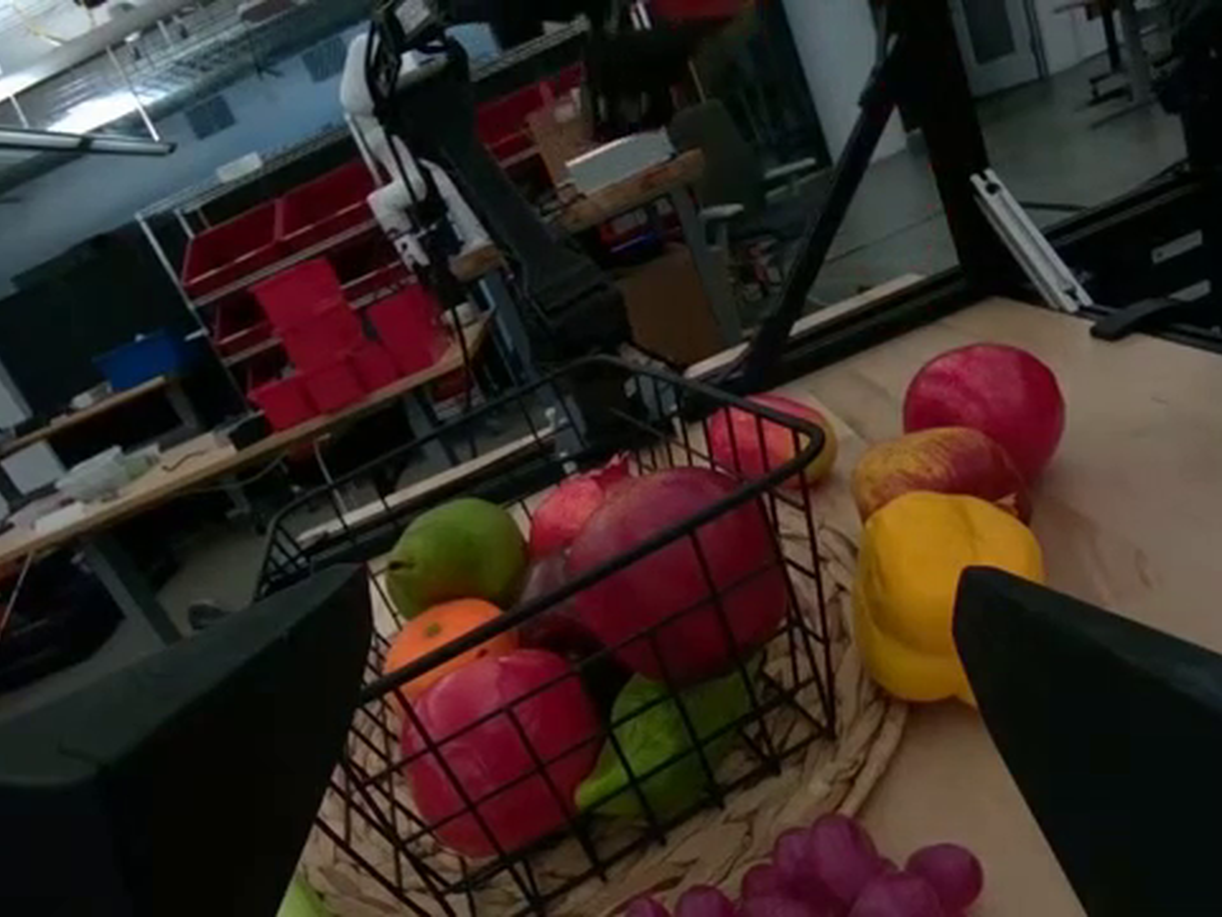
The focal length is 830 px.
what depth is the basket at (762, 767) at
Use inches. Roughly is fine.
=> about 13 in
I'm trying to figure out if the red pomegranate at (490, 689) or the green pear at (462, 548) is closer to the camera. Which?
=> the red pomegranate
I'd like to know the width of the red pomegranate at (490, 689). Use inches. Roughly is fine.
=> about 3 in
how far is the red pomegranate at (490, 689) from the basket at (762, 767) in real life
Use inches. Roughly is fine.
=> about 4 in
